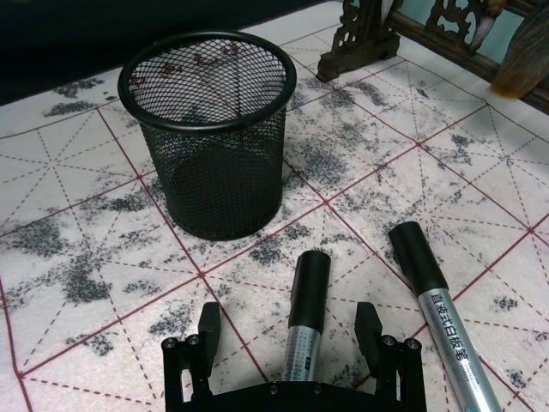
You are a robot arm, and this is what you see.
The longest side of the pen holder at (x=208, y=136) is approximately 5 in.
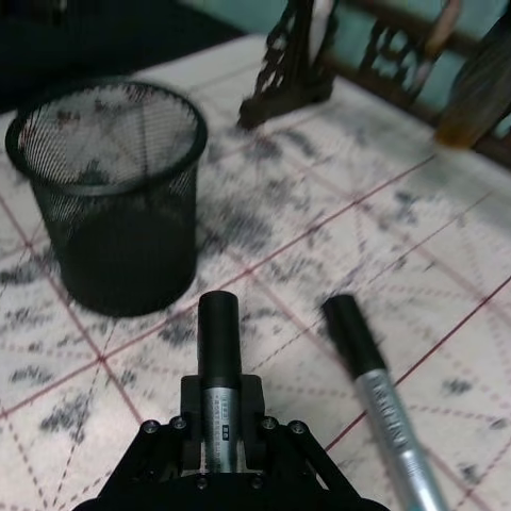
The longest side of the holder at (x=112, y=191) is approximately 5 in.
